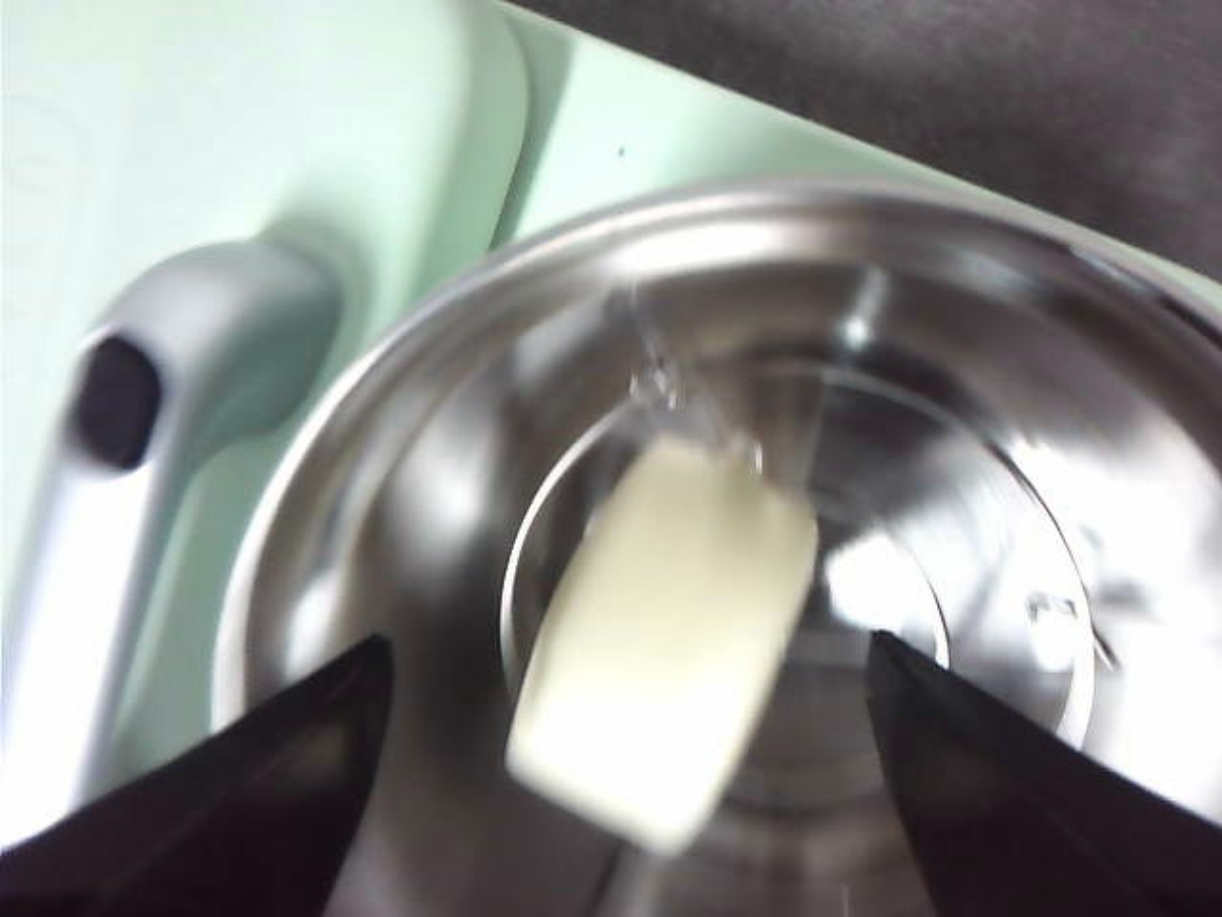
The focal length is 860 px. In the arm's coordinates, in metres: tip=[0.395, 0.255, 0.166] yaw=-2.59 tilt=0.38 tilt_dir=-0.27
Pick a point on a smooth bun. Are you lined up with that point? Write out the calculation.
Smooth bun: pixel (669, 633)
Going straight down, the gripper lands at: (633, 662)
Offset right in the image ≈ 0.006 m
Offset up in the image ≈ 0.006 m
Image right, in the arm's axes = (cos(yaw), sin(yaw)) = (cos(-2.59), sin(-2.59)) = (-0.852, -0.524)
Image up, in the arm's axes = (-sin(yaw), cos(yaw)) = (0.524, -0.852)
Move = offset right × image right + offset up × image up = 0.006 × (-0.852, -0.524) + 0.006 × (0.524, -0.852) = (-0.002, -0.008) m
Target = tip + move = (0.395, 0.255) + (-0.002, -0.008) = (0.393, 0.247) m
Distance to move = √((-0.002)² + (-0.008)²) = 0.008 m
Lined up (within 0.02 m)? 0.008 < 0.02, so yes
